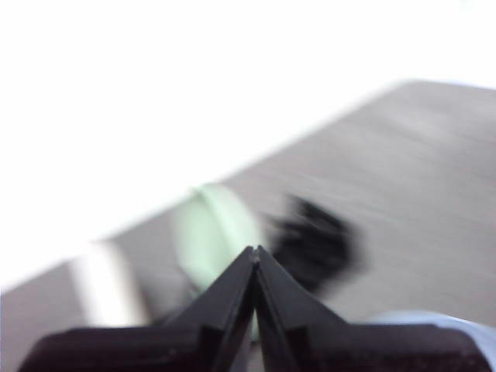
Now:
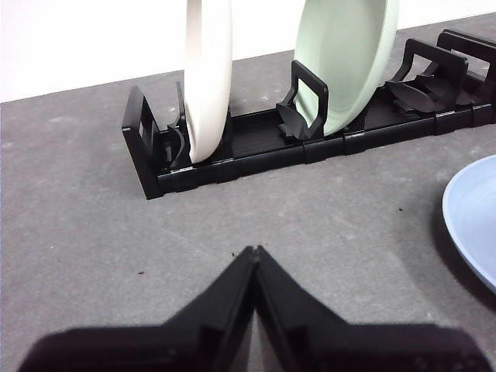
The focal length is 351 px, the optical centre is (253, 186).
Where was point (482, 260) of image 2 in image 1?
out of view
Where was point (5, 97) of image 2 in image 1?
out of view
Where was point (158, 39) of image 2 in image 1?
[42, 236]
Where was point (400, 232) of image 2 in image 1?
out of view
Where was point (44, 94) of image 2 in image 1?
out of view
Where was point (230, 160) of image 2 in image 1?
out of view
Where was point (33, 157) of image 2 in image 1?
out of view
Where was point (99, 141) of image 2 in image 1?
out of view
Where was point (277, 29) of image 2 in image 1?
[155, 189]
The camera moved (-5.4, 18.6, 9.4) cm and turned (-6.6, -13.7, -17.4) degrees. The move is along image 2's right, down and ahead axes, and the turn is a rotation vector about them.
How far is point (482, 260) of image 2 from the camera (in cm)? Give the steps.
In image 1: out of view, so can't triangulate
Depth by eye: about 24.0 cm
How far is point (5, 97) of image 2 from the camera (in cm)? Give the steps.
In image 1: out of view, so can't triangulate
Depth by eye: about 65.2 cm
